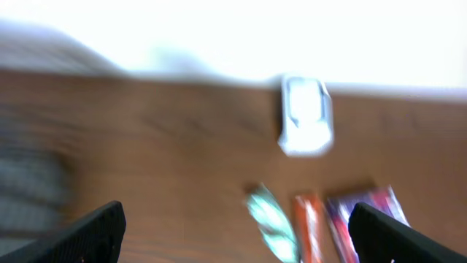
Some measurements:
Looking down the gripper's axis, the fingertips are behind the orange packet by 10 inches.
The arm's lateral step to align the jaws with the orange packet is 5 inches to the right.
